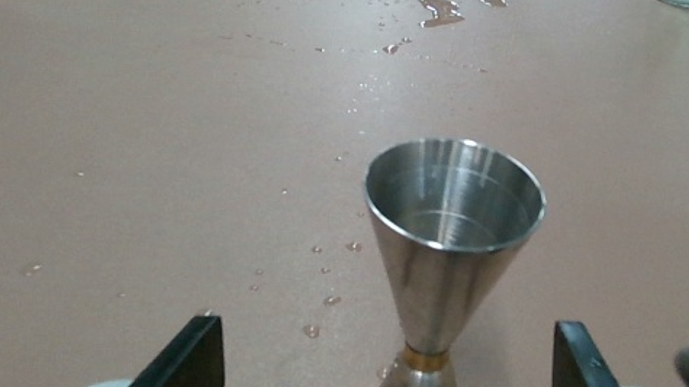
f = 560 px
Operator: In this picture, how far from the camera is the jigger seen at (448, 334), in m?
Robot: 0.159
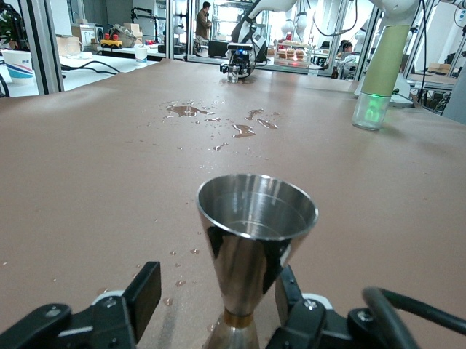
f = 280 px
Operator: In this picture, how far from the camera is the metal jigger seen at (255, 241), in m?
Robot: 0.091
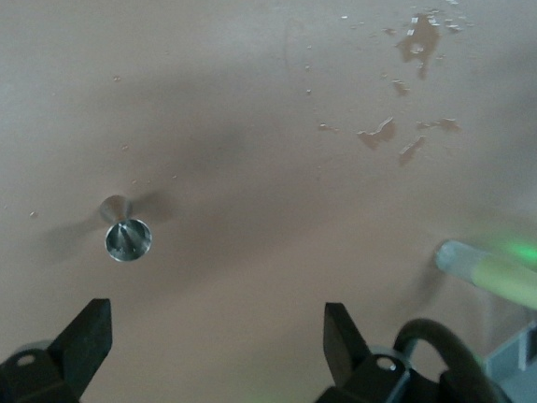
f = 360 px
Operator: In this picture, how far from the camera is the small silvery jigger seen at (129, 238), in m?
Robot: 0.387
